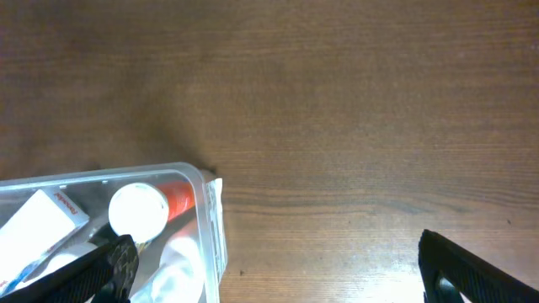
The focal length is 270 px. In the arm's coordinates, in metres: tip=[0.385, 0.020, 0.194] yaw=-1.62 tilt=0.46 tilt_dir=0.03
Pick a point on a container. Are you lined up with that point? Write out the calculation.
Container: pixel (90, 188)
Where the gripper would land: (274, 188)
Gap right in the picture: about -0.208 m
Gap up in the picture: about -0.003 m
Picture right, in the arm's axes = (cos(yaw), sin(yaw)) = (cos(-1.62), sin(-1.62)) = (-0.049, -0.999)
Picture up, in the arm's axes = (-sin(yaw), cos(yaw)) = (0.999, -0.049)
Move = gap right * picture right + gap up * picture up = -0.208 * (-0.049, -0.999) + (-0.003) * (0.999, -0.049) = (0.007, 0.208) m
New position = tip + move = (0.385, 0.020) + (0.007, 0.208) = (0.392, 0.228) m
Distance to move = sqrt(0.007^2 + 0.208^2) = 0.208 m
Lined up (within 0.02 m)? 0.208 >= 0.02, so no
